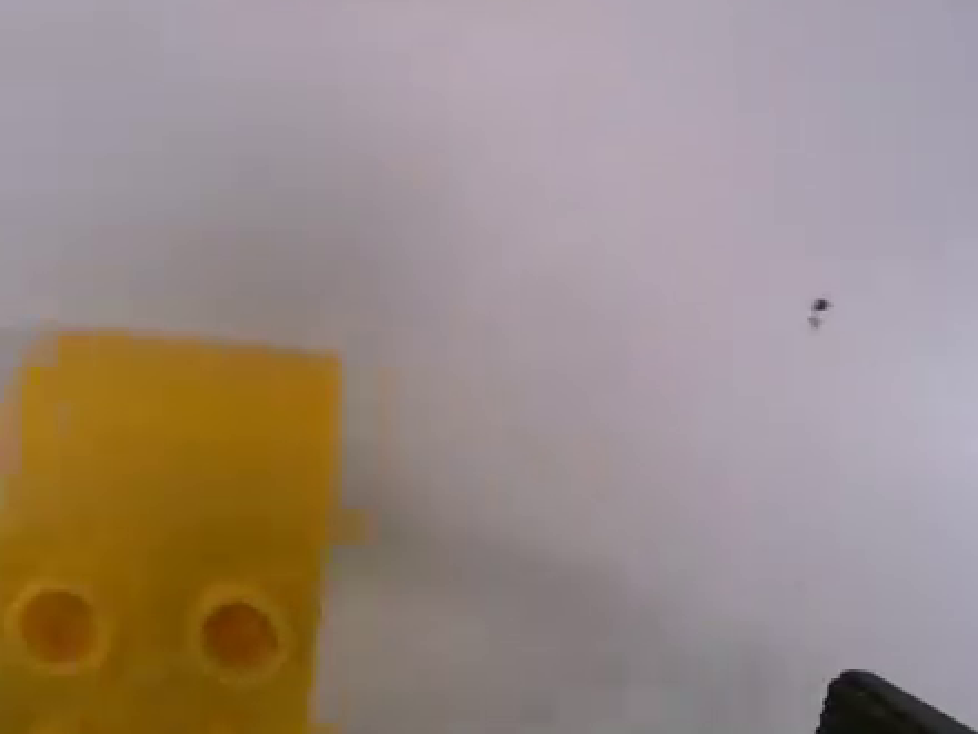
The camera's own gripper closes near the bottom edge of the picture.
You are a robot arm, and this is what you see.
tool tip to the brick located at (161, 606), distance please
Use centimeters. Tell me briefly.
I'd put it at 3 centimeters.
